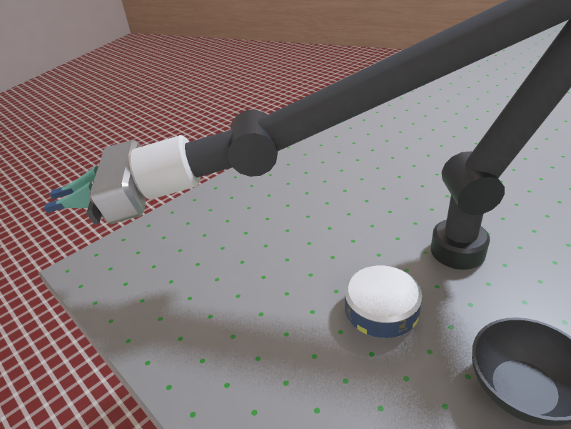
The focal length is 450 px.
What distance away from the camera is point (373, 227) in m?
0.647

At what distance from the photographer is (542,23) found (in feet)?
1.328

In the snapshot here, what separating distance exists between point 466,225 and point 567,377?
0.186m

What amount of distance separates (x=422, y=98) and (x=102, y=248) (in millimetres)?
707

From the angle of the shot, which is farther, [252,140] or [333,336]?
[333,336]

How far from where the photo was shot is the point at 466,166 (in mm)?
510

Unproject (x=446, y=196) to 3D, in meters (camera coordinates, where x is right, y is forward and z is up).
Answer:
(0.245, 0.690, 0.027)

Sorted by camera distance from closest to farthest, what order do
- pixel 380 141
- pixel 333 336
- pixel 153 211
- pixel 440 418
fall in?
pixel 440 418, pixel 333 336, pixel 153 211, pixel 380 141

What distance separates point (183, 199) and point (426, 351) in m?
0.444

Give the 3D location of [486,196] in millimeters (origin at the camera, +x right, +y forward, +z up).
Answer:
(223, 504, 19)

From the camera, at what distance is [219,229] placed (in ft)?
2.207

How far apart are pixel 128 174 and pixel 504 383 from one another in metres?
0.429

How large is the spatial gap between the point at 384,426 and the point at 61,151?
2486 mm

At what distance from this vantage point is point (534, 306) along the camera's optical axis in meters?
0.515

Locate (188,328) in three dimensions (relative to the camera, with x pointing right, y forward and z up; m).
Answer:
(-0.114, 0.530, -0.133)

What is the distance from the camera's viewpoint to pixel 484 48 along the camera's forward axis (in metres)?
0.417

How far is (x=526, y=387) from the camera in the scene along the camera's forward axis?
1.427ft

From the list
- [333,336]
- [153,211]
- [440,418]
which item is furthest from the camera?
[153,211]

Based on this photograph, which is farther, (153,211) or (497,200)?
(153,211)

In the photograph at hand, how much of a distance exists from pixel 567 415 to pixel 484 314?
0.428ft

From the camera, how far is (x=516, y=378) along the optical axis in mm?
443

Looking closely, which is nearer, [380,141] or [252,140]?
[252,140]

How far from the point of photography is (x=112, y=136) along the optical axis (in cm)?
255.3
